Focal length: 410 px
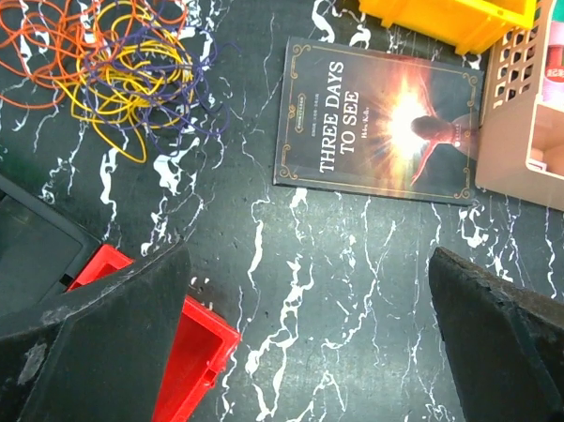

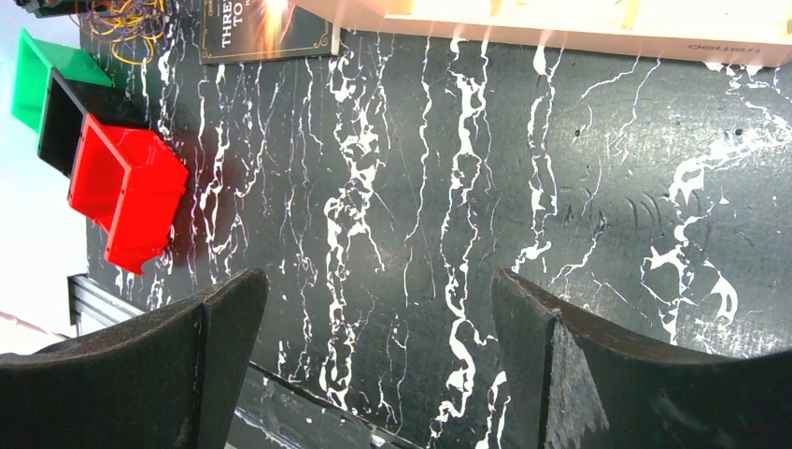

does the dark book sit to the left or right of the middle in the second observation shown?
left
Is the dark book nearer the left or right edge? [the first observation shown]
right
